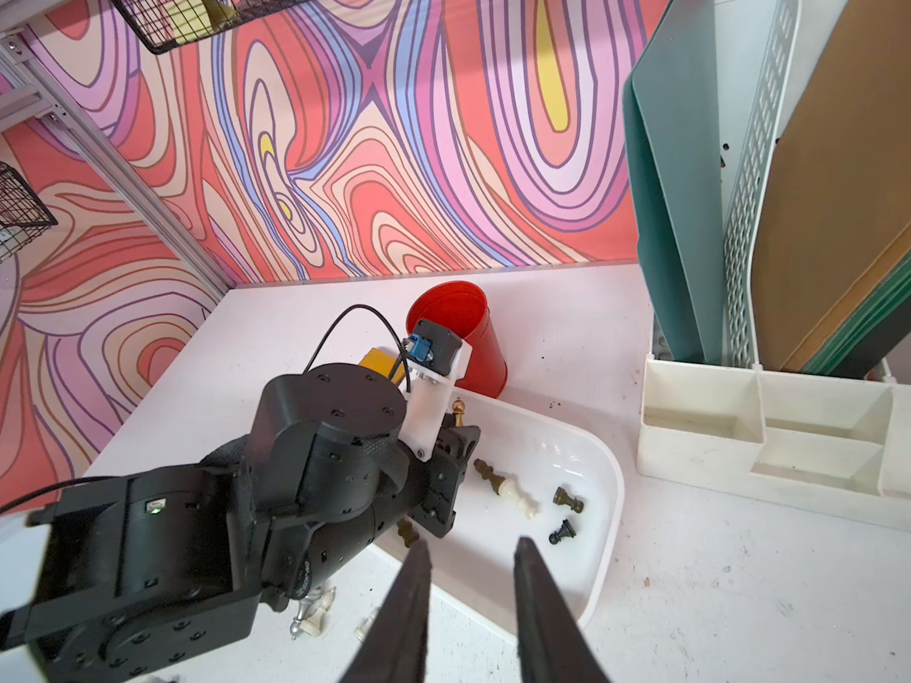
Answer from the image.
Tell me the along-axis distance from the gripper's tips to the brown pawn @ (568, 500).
About 0.204 m.

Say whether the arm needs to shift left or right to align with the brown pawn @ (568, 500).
Right.

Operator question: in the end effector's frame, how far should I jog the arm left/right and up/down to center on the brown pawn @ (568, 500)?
Right 0.088 m, then down 0.207 m.

